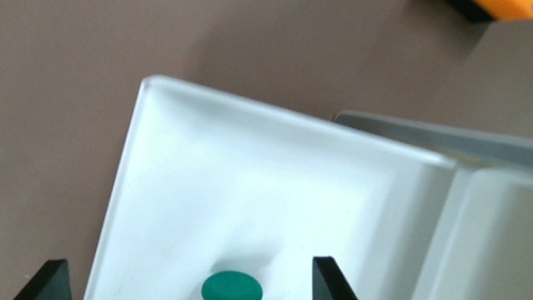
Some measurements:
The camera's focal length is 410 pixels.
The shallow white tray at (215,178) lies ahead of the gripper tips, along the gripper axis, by 0.112 meters.
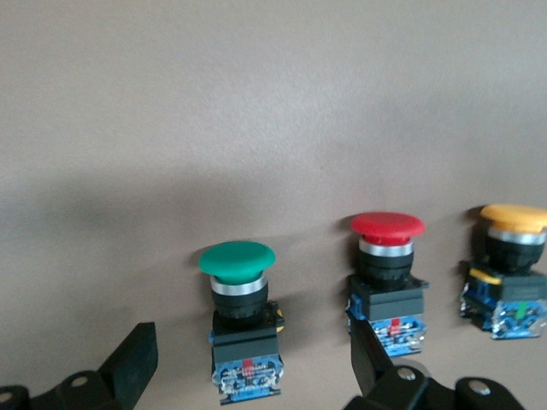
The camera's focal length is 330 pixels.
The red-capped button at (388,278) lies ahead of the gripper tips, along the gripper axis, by 0.012 meters.
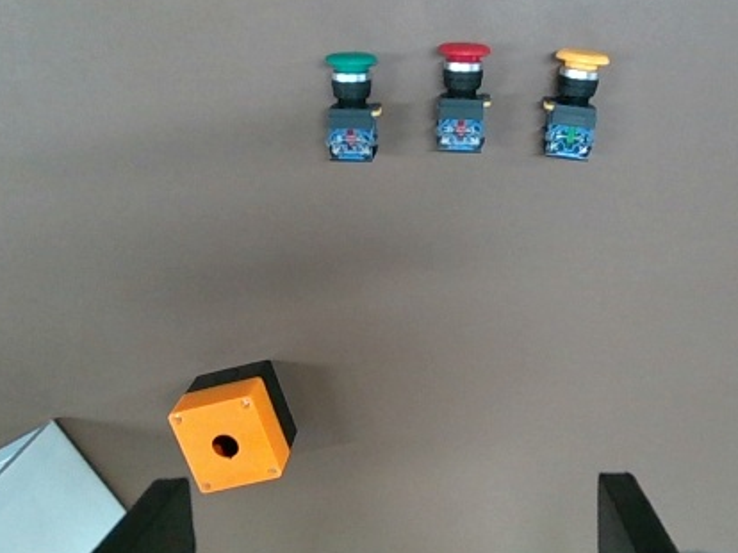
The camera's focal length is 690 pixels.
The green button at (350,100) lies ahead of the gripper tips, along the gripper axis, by 0.360 meters.
